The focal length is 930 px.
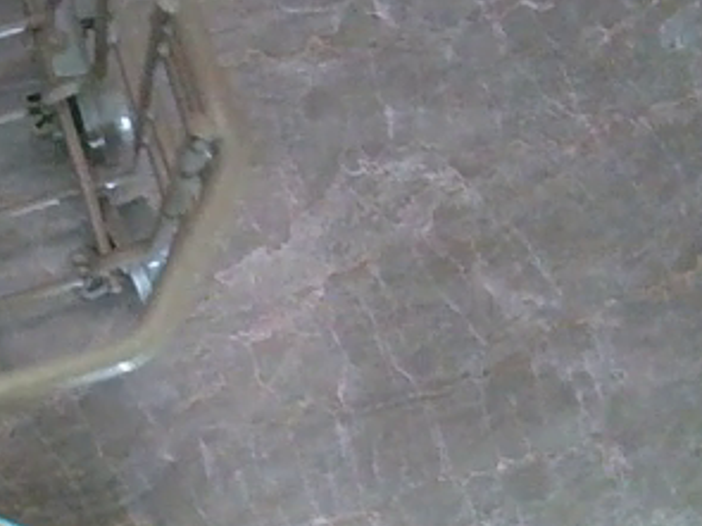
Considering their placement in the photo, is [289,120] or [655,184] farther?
[655,184]

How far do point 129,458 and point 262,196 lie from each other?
0.332ft

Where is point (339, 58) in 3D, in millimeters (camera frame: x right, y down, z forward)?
(-5, -73, 343)

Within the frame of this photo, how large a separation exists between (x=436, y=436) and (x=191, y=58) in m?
0.200

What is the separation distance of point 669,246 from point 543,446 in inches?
3.56

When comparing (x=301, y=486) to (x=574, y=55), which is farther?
(x=574, y=55)

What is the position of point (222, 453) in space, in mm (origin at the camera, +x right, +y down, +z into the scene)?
(-43, 64, 307)

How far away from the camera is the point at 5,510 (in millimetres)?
285

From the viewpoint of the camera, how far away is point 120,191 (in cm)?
31.0

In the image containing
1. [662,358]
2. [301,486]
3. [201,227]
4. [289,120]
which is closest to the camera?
[201,227]

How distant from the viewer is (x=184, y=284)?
15.7cm

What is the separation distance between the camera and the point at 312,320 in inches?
12.75

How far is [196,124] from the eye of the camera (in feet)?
0.527

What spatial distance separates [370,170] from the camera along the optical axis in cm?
33.9

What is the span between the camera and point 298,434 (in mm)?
316

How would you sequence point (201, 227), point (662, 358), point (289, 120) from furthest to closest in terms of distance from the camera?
point (662, 358) → point (289, 120) → point (201, 227)

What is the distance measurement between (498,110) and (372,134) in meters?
0.049

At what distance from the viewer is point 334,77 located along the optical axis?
34.2cm

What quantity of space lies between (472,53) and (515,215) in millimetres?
62

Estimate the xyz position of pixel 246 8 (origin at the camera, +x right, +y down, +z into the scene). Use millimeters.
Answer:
(-38, -91, 337)

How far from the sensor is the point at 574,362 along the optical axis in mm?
348

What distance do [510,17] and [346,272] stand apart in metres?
0.117

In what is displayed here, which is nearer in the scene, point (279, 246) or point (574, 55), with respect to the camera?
point (279, 246)
